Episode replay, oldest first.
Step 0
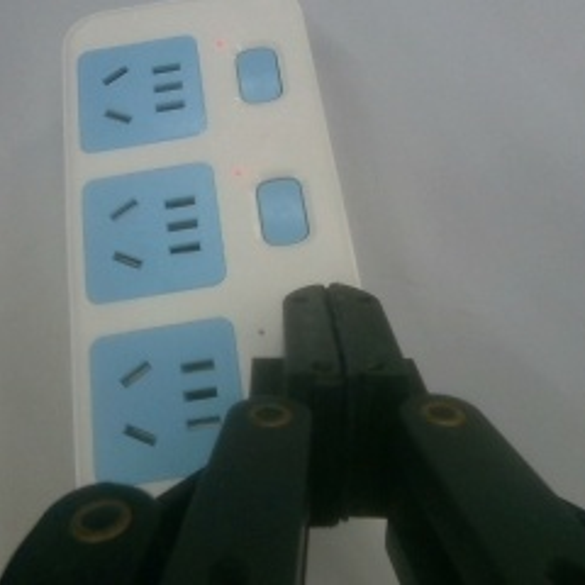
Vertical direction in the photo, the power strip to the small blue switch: up.
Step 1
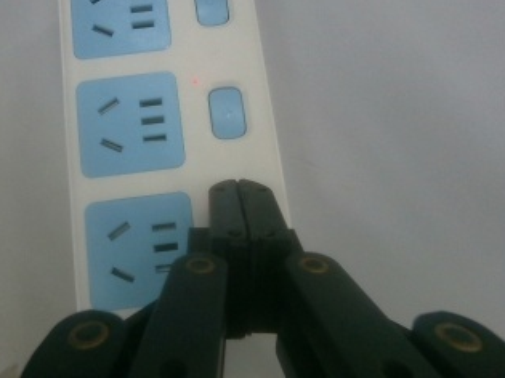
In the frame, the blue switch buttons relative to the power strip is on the right.
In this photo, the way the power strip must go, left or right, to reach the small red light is right.
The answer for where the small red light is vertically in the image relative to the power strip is up.
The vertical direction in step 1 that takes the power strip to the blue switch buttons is up.
